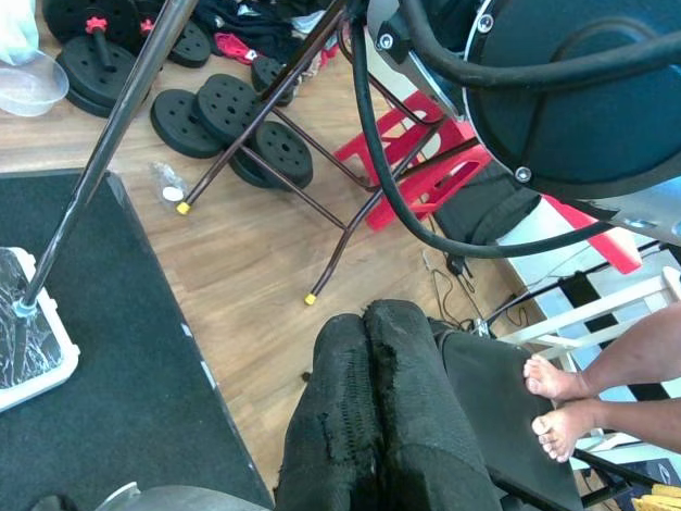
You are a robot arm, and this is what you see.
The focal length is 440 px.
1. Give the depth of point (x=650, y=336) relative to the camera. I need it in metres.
0.90 m
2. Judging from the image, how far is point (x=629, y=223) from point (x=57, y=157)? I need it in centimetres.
106 cm
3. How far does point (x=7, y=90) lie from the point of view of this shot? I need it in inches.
36 in
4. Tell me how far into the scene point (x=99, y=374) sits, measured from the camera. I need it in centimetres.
80 cm
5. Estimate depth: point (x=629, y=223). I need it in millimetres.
162 mm
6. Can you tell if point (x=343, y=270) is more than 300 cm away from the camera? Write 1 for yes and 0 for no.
0
